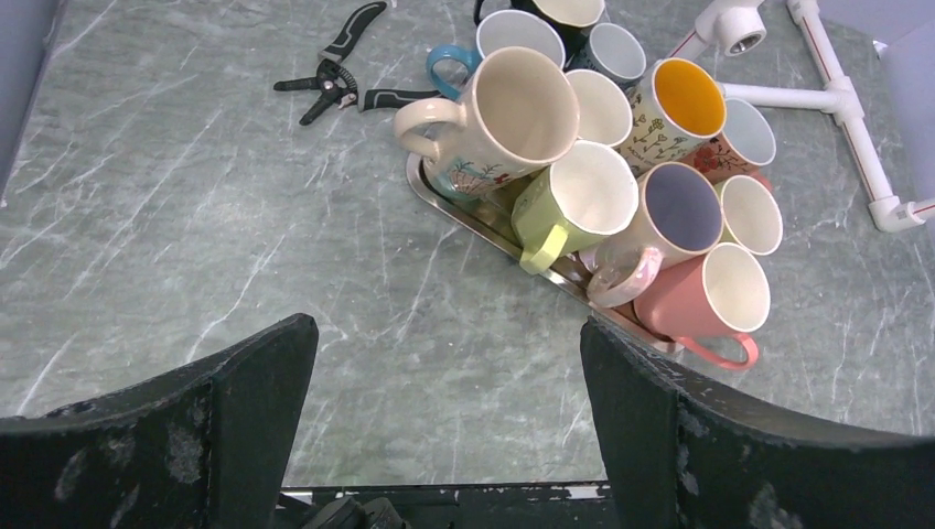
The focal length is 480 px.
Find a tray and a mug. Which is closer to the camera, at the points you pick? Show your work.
Tray: pixel (482, 215), depth ≈ 47.6 cm
Mug: pixel (507, 131), depth ≈ 42.1 cm
Comparison: 42.1 < 47.6
Closer: mug
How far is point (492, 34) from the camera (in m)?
0.42
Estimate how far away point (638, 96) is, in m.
0.45
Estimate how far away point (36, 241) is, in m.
0.35
